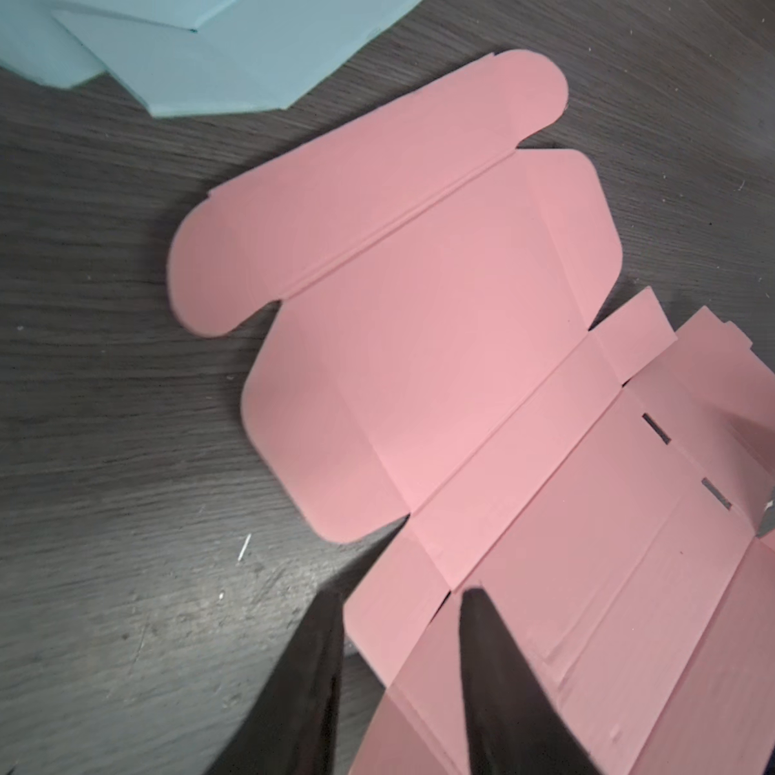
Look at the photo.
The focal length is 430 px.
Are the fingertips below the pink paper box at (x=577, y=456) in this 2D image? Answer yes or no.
Yes.
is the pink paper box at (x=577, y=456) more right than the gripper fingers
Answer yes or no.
Yes.
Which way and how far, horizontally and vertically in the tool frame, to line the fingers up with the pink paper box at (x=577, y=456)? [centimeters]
Right: 9.4 cm, down: 4.7 cm.
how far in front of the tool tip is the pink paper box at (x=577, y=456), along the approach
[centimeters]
Approximately 11.7 cm.
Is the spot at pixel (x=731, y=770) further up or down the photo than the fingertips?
Down.
